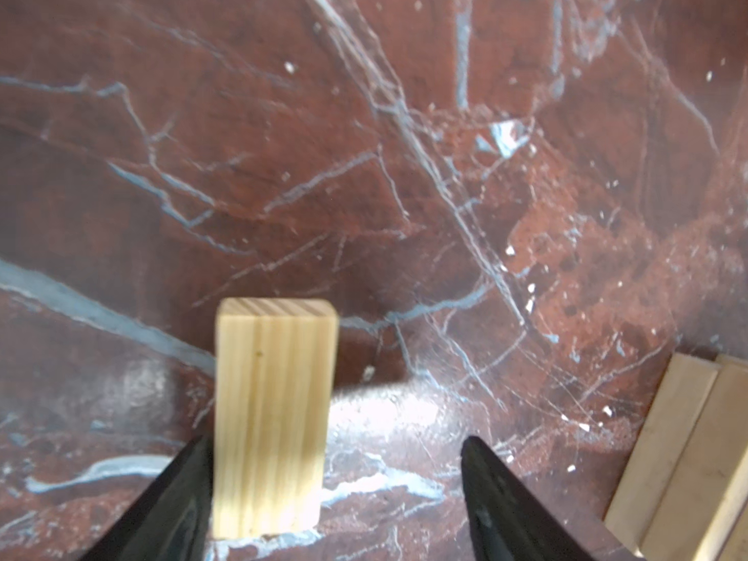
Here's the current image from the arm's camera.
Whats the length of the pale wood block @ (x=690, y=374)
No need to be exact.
Measured end to end, the pale wood block @ (x=690, y=374) is approximately 76 millimetres.
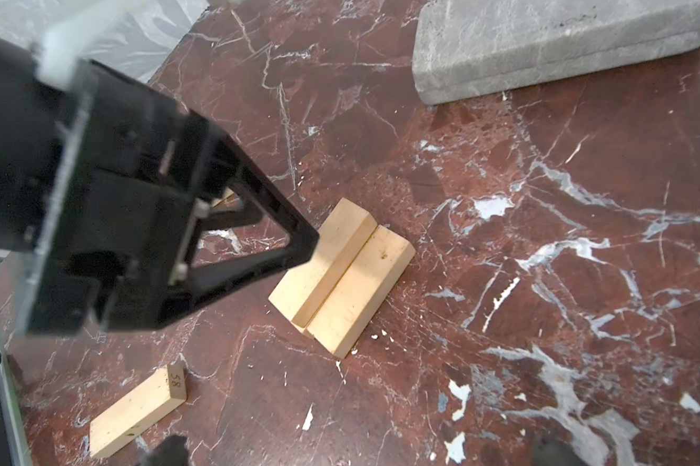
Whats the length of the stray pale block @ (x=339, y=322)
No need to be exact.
Measured end to end, the stray pale block @ (x=339, y=322) is approximately 74 millimetres.
